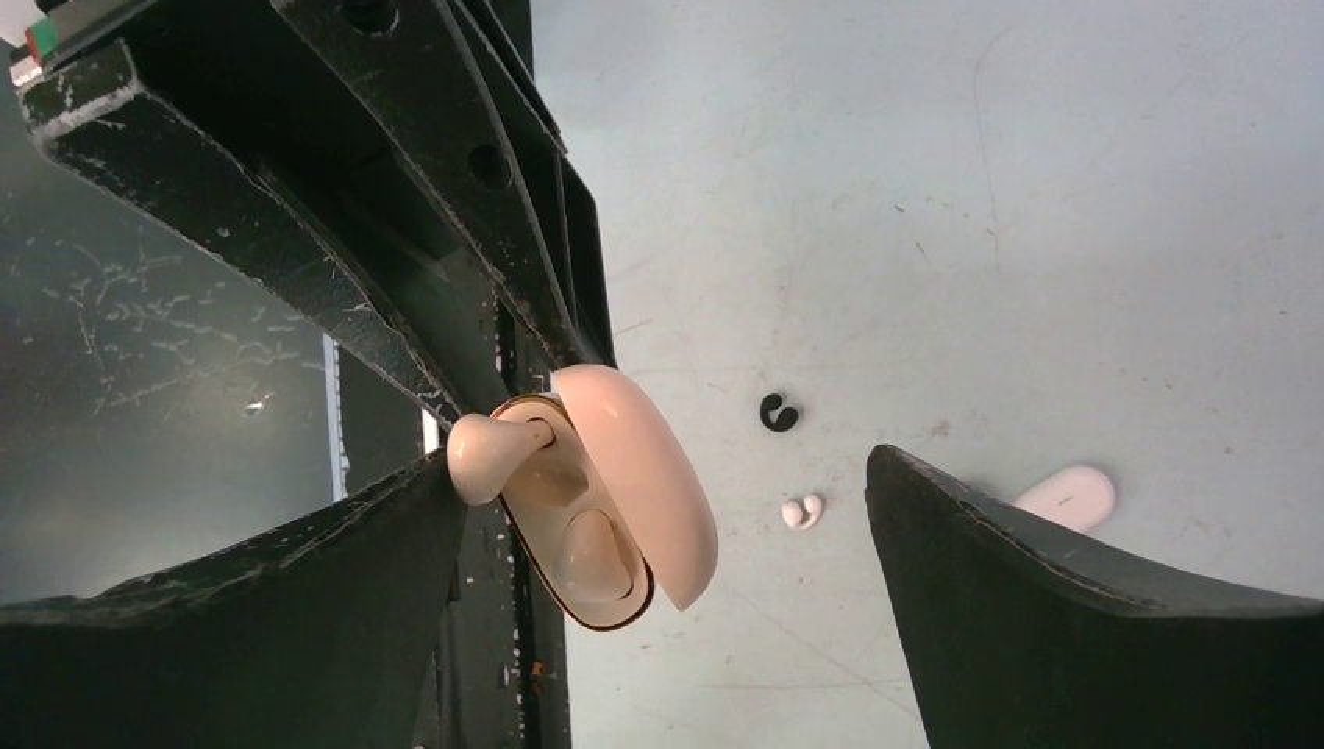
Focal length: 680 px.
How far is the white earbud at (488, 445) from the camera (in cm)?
13.6
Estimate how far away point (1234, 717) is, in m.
0.06
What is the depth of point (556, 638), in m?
0.48
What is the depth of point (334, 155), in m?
0.14
